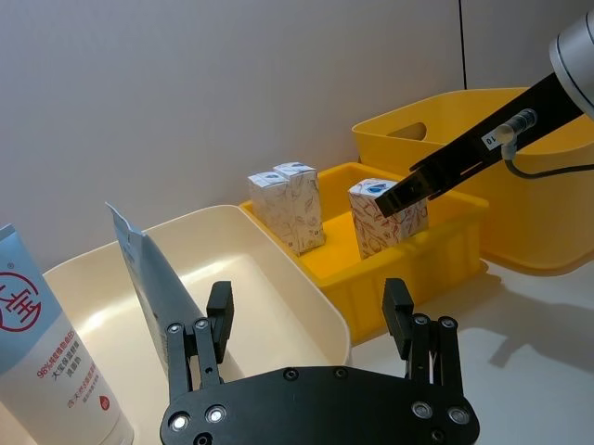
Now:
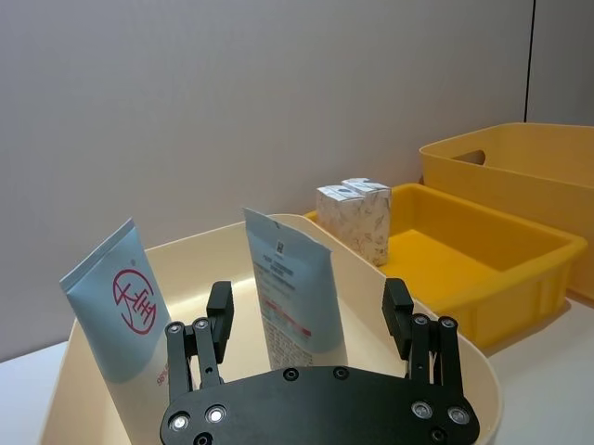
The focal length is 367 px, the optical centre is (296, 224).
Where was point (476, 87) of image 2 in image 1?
[407, 59]
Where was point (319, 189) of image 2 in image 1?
[250, 177]
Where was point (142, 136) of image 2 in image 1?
[64, 144]
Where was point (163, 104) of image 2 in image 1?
[80, 110]
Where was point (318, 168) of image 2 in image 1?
[251, 157]
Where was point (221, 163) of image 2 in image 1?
[149, 162]
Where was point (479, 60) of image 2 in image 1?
[406, 32]
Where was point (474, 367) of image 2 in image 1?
[340, 335]
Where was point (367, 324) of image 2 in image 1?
[288, 304]
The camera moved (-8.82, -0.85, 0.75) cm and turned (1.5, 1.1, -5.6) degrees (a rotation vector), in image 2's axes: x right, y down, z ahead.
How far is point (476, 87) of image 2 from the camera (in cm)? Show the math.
Match in image 1: (407, 59)
Lens distortion: small
With the camera's turn undone = (407, 59) rotated by (-1.5, -1.1, 5.6) degrees = (413, 82)
Parallax in x = 413 - 476 = -63 px
Pixels from centre = 413 - 296 = 117 px
Depth = (focal length · move right - pixels from centre · move ahead) / parallax = (367 · (-8.82) - 117 · 0.75) / (-63) = (-3236.94 - 87.75) / (-63) = -3324.69 / (-63) = 52.8 cm
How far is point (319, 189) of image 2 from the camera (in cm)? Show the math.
Match in image 1: (250, 177)
Lens distortion: small
With the camera's turn undone = (250, 177) rotated by (-1.5, -1.1, 5.6) degrees = (247, 182)
Parallax in x = 247 - 319 = -72 px
Pixels from centre = 247 - 296 = -49 px
Depth = (focal length · move right - pixels from centre · move ahead) / parallax = (367 · (-8.82) - (-49) · 0.75) / (-72) = (-3236.94 - (-36.75)) / (-72) = -3200.19 / (-72) = 44.4 cm
